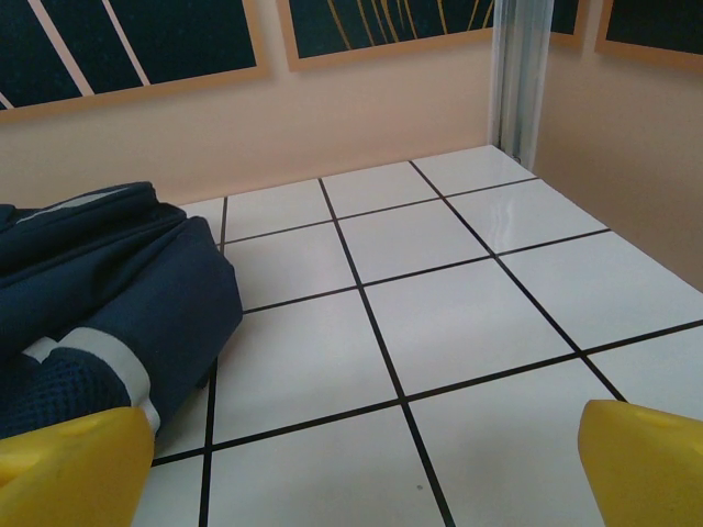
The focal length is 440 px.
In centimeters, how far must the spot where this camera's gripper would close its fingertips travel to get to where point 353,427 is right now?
12.7

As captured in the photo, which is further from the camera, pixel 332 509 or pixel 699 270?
pixel 699 270

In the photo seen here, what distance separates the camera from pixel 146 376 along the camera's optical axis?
0.179 meters

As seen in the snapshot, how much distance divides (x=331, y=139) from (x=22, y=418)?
39.7 centimetres

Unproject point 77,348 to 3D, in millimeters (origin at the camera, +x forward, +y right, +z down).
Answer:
(165, -105, 31)

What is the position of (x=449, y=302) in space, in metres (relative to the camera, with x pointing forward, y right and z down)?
(0.278, 0.063, 0.022)

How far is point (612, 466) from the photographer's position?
0.080m

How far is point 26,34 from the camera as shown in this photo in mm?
379

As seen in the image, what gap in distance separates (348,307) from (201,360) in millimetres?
103

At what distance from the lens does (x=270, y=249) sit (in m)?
0.357

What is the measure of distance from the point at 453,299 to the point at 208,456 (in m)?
0.169

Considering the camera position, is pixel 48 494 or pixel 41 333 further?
pixel 41 333

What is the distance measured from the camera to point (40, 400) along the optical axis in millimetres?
152

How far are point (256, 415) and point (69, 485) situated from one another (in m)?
0.162

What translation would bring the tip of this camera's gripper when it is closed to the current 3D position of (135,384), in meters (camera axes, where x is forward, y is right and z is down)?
(0.079, -0.088, 0.012)

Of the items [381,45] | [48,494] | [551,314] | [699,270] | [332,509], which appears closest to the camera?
[48,494]

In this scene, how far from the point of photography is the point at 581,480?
17.9 cm

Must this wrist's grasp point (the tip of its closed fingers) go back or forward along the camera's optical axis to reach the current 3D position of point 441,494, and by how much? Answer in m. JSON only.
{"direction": "forward", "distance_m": 0.088}

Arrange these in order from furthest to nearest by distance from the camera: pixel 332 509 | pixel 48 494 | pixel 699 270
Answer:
pixel 699 270, pixel 332 509, pixel 48 494

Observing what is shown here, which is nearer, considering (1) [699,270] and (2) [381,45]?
(1) [699,270]

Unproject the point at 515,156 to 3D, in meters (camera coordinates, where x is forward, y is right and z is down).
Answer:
(0.497, 0.189, -0.128)

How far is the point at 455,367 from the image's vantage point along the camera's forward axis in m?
0.235

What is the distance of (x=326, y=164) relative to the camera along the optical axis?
494mm

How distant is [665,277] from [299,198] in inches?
12.01

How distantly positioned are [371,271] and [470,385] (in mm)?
119

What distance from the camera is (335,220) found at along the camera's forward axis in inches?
15.12

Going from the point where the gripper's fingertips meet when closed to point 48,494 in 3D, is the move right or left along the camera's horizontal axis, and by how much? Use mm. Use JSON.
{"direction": "left", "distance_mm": 48}
